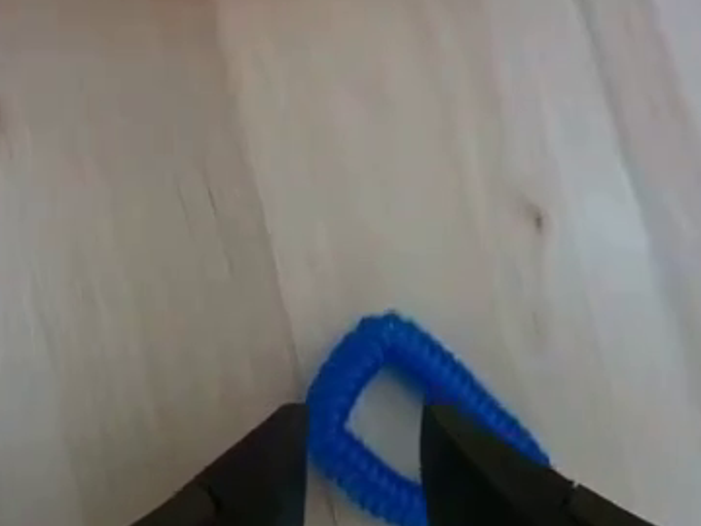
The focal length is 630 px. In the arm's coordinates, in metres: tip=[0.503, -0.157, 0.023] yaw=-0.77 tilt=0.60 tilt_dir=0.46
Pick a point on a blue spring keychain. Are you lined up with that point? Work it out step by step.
Blue spring keychain: at (404, 423)
Going straight down, the gripper lands at: (345, 439)
Error right in the picture: about 0.014 m
Error up in the picture: about 0.004 m
Picture right, in the arm's axes = (cos(yaw), sin(yaw)) = (cos(-0.77), sin(-0.77)) = (0.718, -0.696)
Picture up, in the arm's axes = (-sin(yaw), cos(yaw)) = (0.696, 0.718)
Move = error right * picture right + error up * picture up = 0.014 * (0.718, -0.696) + 0.004 * (0.696, 0.718) = (0.013, -0.007) m
Target = tip + move = (0.503, -0.157) + (0.013, -0.007) = (0.516, -0.164) m
Distance to move = sqrt(0.013^2 + (-0.007)^2) = 0.015 m
Lined up (within 0.02 m)? 0.015 < 0.02, so yes
